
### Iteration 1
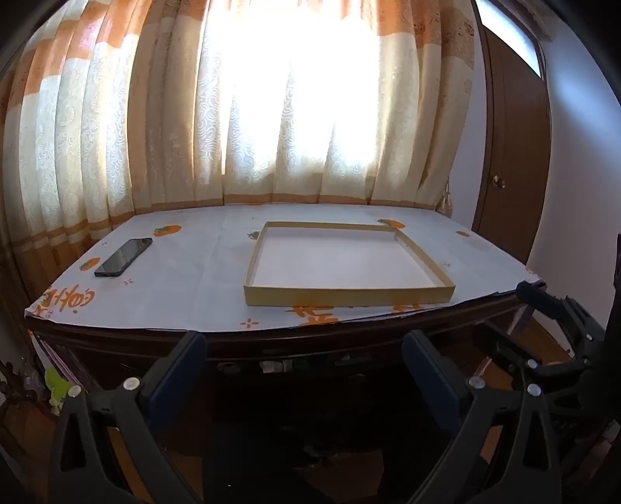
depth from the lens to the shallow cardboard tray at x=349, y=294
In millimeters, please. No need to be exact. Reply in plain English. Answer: 294 mm or so.
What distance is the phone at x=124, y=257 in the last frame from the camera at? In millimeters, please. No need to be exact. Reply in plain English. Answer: 379 mm or so.

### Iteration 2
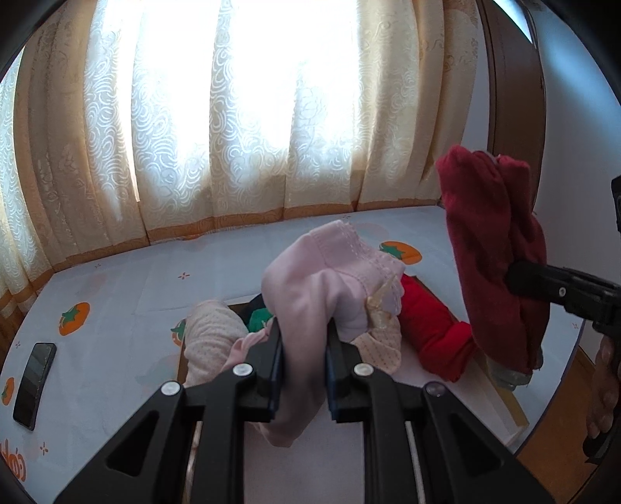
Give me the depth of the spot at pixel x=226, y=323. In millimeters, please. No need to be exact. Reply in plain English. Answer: The depth is 188 mm.
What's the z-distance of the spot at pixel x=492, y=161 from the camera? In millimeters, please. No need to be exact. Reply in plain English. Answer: I'd say 88 mm.
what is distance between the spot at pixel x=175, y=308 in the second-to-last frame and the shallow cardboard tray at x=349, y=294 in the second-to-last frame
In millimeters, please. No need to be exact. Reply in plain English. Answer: 226 mm
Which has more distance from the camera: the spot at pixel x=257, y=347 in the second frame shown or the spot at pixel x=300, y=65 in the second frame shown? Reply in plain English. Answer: The spot at pixel x=300, y=65 in the second frame shown, by depth.
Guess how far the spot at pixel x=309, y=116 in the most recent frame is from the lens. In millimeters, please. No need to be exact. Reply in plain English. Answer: The spot at pixel x=309, y=116 in the most recent frame sits about 400 mm away.
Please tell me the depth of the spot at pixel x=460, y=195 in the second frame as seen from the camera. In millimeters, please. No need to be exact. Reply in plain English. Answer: It's about 106 mm away.
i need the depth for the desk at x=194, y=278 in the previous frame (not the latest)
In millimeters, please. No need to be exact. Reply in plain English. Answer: Its depth is about 340 mm.
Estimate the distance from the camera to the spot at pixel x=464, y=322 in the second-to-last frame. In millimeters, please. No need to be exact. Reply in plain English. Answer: Depth: 309 mm.
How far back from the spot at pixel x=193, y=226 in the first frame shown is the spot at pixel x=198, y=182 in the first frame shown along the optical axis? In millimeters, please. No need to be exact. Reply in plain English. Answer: Just about 112 mm.
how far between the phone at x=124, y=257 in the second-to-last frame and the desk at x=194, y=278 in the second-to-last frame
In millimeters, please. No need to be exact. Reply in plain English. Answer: Around 198 mm.
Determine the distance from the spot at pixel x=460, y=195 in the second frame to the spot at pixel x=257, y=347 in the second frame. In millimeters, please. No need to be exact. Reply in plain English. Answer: Straight line: 128 mm.
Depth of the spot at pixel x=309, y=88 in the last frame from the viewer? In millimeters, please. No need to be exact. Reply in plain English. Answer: The camera is 368 mm from the spot at pixel x=309, y=88 in the last frame.
